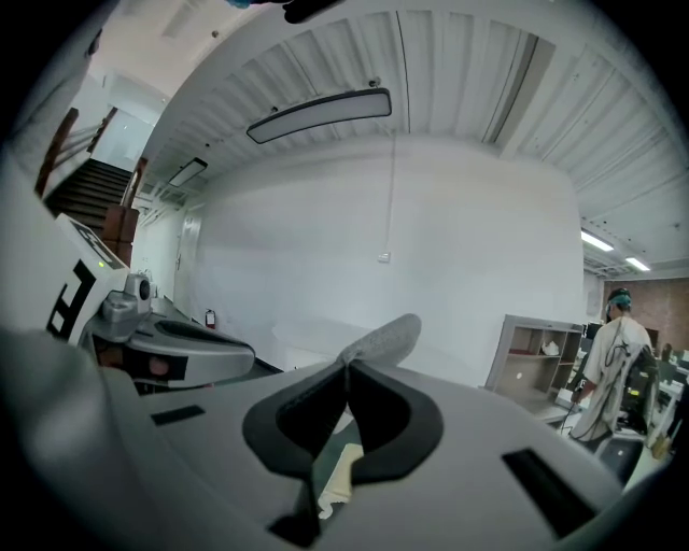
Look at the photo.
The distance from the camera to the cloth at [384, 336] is 0.12 meters.
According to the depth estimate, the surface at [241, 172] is 2.05 meters from the camera.
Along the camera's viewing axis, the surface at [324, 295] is 1.45 meters out.
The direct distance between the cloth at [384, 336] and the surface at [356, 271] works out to 1.26 meters.
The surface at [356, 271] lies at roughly 1.38 meters from the camera.
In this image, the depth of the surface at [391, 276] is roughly 1.29 meters.
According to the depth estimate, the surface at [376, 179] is 1.40 meters from the camera.
